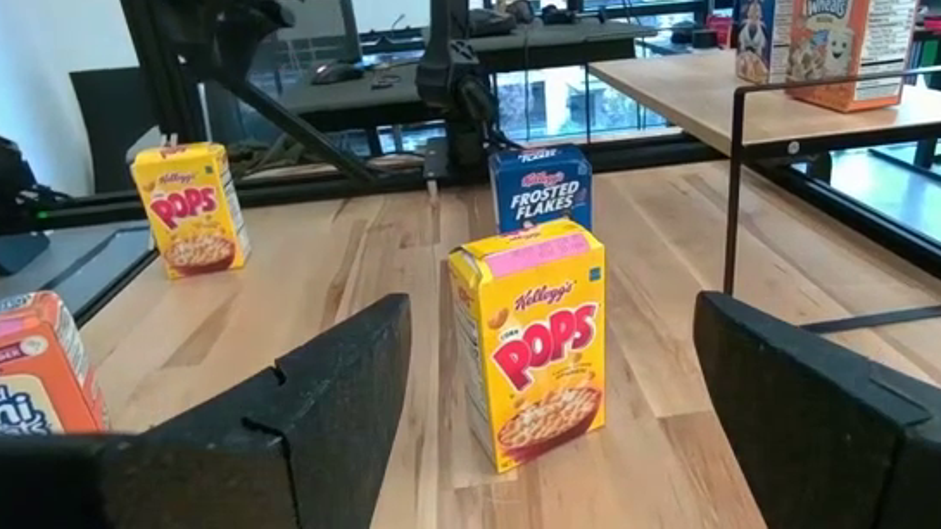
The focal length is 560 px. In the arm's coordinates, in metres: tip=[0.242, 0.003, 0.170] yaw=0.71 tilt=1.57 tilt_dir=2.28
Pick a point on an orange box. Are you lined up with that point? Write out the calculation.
Orange box: at (21, 389)
Where the gripper would land if lowered straight down: below the image
Offset right in the image ≈ -0.244 m
Offset up in the image ≈ 0.118 m
Image right, in the arm's axes = (cos(yaw), sin(yaw)) = (cos(0.71), sin(0.71)) = (0.758, 0.652)
Image up, in the arm's axes = (-sin(yaw), cos(yaw)) = (-0.652, 0.758)
Move = offset right · image right + offset up · image up = -0.244 · (0.758, 0.652) + 0.118 · (-0.652, 0.758) = (-0.262, -0.070) m
Target = tip + move = (0.242, 0.003) + (-0.262, -0.070) = (-0.020, -0.067) m
Length of the move = √((-0.262)² + (-0.070)²) = 0.271 m
Lined up (within 0.02 m)? 0.271 ≥ 0.02, so no
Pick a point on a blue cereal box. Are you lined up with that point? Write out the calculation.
Blue cereal box: at (539, 175)
Where the gripper would land if lowered straight down: below the image
Offset right in the image ≈ 0.010 m
Offset up in the image ≈ 0.312 m
Image right, in the arm's axes = (cos(yaw), sin(yaw)) = (cos(0.71), sin(0.71)) = (0.758, 0.652)
Image up, in the arm's axes = (-sin(yaw), cos(yaw)) = (-0.652, 0.758)
Move = offset right · image right + offset up · image up = 0.010 · (0.758, 0.652) + 0.312 · (-0.652, 0.758) = (-0.196, 0.243) m
Target = tip + move = (0.242, 0.003) + (-0.196, 0.243) = (0.046, 0.246) m
Length of the move = √((-0.196)² + 0.243²) = 0.312 m
Lined up (within 0.02 m)? 0.312 ≥ 0.02, so no
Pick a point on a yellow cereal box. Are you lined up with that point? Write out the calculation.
Yellow cereal box: at (527, 272)
Where the gripper would land if lowered straight down: below the image
Offset right in the image ≈ -0.005 m
Offset up in the image ≈ 0.149 m
Image right, in the arm's axes = (cos(yaw), sin(yaw)) = (cos(0.71), sin(0.71)) = (0.758, 0.652)
Image up, in the arm's axes = (-sin(yaw), cos(yaw)) = (-0.652, 0.758)
Move = offset right · image right + offset up · image up = -0.005 · (0.758, 0.652) + 0.149 · (-0.652, 0.758) = (-0.101, 0.110) m
Target = tip + move = (0.242, 0.003) + (-0.101, 0.110) = (0.141, 0.113) m
Length of the move = √((-0.101)² + 0.110²) = 0.149 m
Lined up (within 0.02 m)? 0.149 ≥ 0.02, so no
